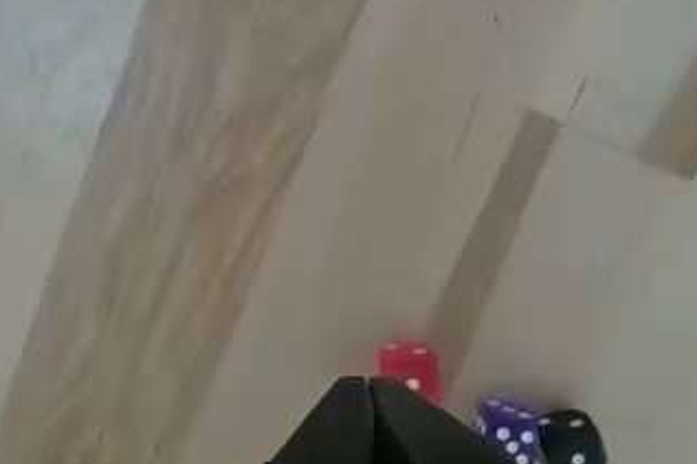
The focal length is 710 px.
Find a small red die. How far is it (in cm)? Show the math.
Pixel: (418, 357)
Opposite edges: (379, 372), (438, 372)
Span in the image = 438 - 379 = 59 px
Real span: about 1.5 cm
Depth = focal length * real span / span in the image = 710 * 1.5 / 59 = 18.1 cm
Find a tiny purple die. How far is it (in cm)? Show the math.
Pixel: (506, 423)
Opposite edges: (482, 403), (539, 451)
Span in the image = sqrt((539 - 482)^2 + (451 - 403)^2) = 75 px
Real span: about 1.7 cm
Depth = focal length * real span / span in the image = 710 * 1.7 / 75 = 16.1 cm
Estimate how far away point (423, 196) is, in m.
0.168
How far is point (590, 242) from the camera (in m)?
0.170
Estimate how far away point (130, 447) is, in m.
0.181
